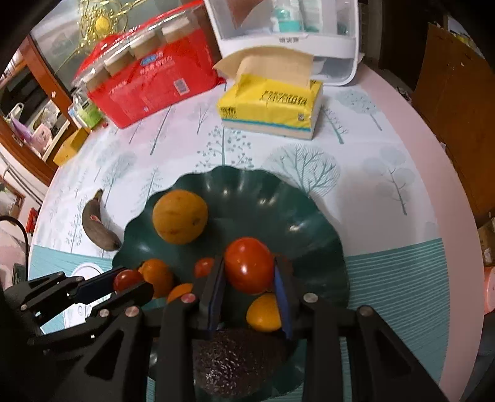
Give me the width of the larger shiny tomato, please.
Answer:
30mm
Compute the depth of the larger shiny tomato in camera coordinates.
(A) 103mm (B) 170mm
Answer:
A
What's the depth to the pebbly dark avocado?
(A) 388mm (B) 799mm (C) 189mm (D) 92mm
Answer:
D
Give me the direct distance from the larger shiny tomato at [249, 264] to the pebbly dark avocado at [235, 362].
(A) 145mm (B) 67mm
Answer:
B
